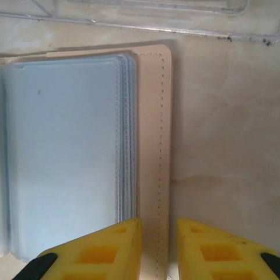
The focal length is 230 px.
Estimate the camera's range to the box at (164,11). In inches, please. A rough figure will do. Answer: 4 inches
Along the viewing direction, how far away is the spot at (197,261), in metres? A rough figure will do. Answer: 0.06 metres
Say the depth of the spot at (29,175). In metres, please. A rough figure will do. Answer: 0.11 metres
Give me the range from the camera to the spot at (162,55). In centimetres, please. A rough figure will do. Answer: 9 centimetres
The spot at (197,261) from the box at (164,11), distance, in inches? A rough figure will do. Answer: 4 inches
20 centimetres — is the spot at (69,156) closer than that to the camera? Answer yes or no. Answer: Yes
